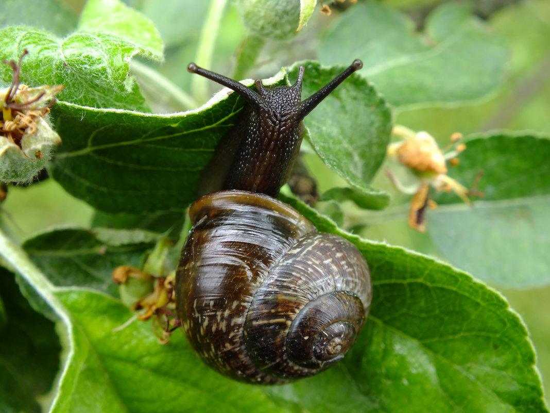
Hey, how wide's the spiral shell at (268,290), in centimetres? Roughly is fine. 2 cm.
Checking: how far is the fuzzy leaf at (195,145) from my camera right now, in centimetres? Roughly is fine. 8 cm.
